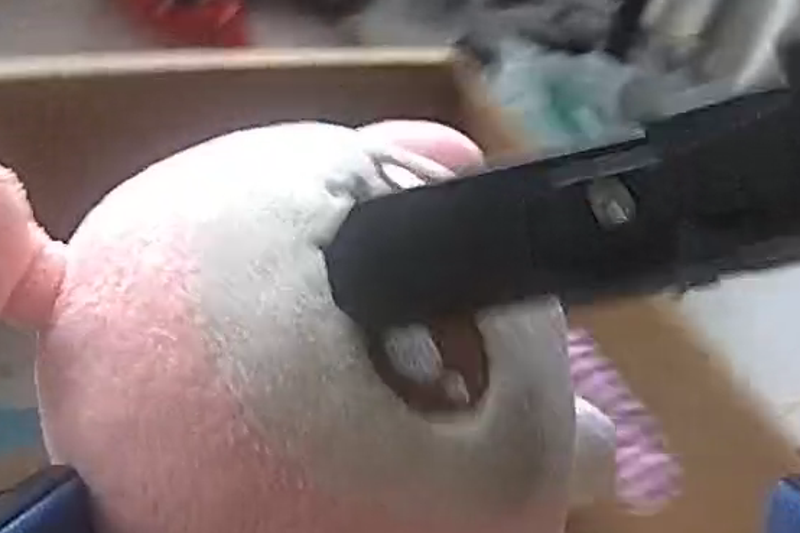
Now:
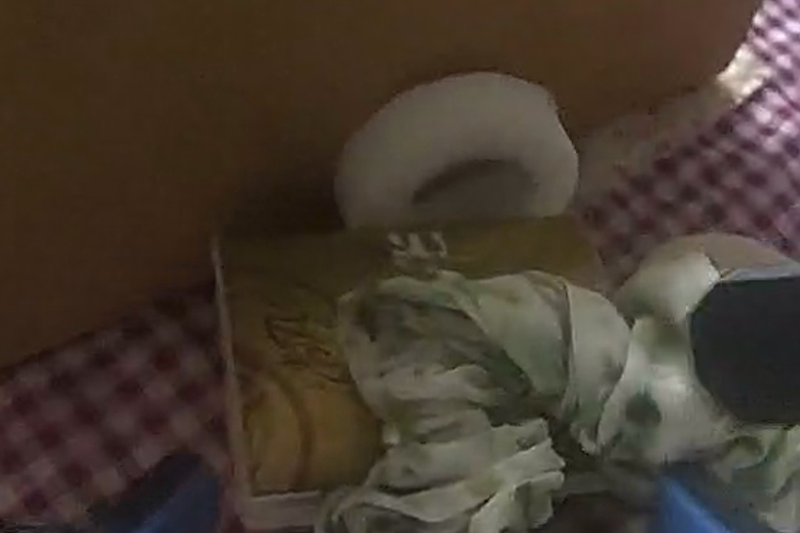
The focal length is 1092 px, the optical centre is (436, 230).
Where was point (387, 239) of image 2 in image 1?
out of view
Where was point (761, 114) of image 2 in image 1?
out of view
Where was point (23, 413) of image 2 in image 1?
out of view
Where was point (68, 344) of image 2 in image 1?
out of view
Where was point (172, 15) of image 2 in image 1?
out of view
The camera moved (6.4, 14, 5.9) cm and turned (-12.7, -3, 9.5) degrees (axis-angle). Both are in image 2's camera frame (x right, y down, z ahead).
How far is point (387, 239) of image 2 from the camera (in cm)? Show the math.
In image 1: out of view, so can't triangulate
Depth by eye ≈ 20.2 cm
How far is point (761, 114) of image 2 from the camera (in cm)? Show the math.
In image 1: out of view, so can't triangulate
Depth by eye ≈ 28.8 cm
